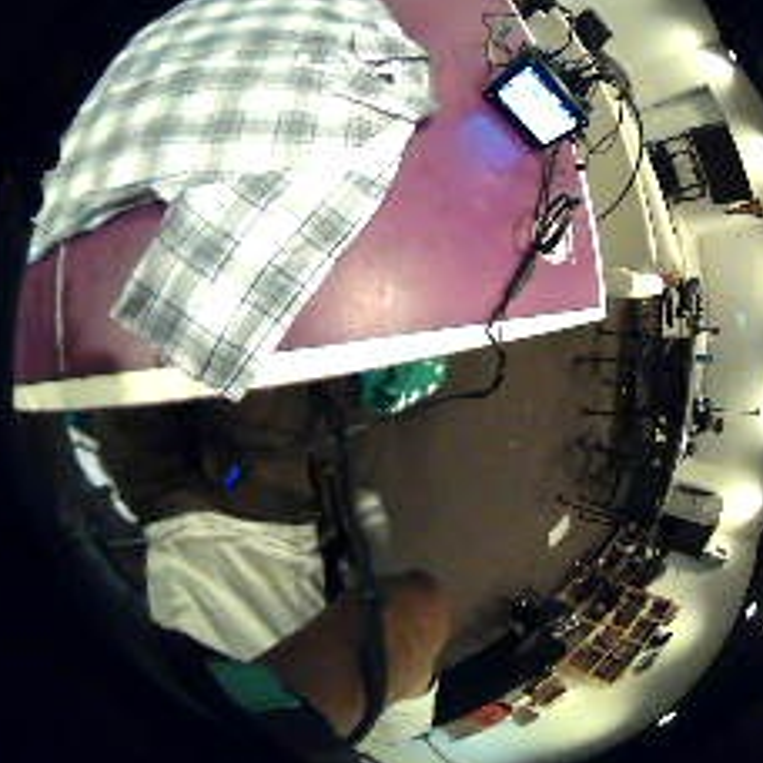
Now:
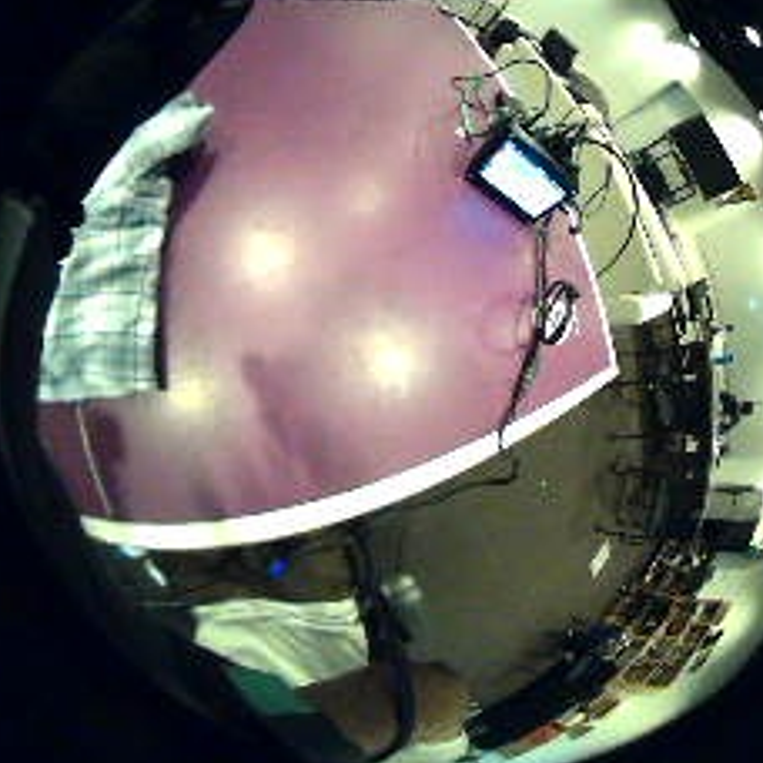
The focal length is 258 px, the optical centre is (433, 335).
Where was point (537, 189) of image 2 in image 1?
[549, 116]
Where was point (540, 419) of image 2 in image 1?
[527, 329]
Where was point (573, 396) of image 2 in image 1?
[560, 320]
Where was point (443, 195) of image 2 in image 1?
[461, 109]
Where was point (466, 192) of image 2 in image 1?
[484, 109]
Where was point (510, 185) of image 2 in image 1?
[524, 109]
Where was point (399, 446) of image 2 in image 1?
[389, 309]
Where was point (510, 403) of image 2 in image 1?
[502, 301]
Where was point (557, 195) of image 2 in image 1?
[567, 125]
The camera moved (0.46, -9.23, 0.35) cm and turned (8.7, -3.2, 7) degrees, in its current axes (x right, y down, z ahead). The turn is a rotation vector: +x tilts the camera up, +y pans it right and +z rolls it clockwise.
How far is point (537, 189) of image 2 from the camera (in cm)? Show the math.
Same point in image 1: (549, 116)
Lens distortion: too large to triangulate
Depth by eye: about 32.7 cm
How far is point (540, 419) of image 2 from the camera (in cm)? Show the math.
Same point in image 1: (527, 329)
Lens distortion: too large to triangulate
Depth by eye: about 33.9 cm
